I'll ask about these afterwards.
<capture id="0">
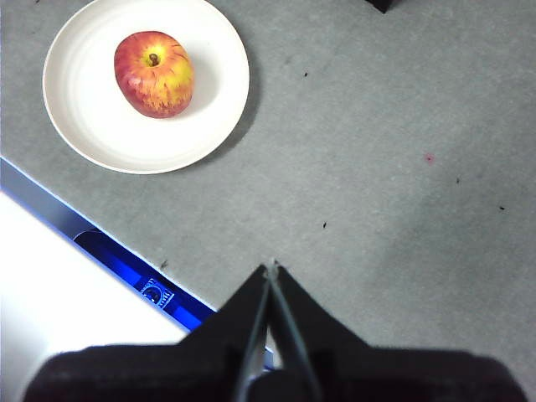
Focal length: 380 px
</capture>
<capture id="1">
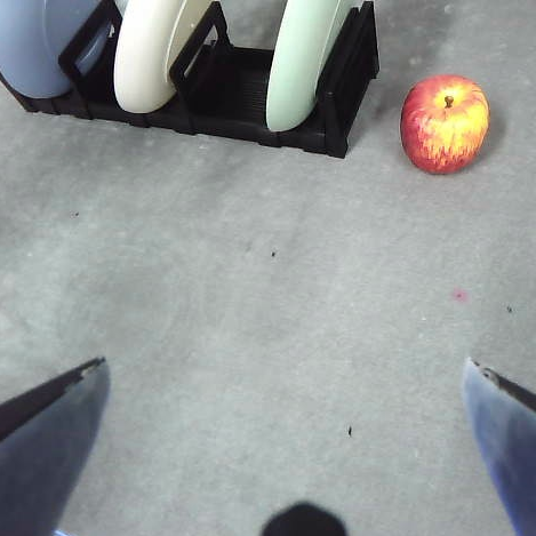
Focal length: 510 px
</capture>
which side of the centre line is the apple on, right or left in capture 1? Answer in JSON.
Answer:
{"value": "right"}
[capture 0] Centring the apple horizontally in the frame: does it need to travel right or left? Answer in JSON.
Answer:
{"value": "right"}
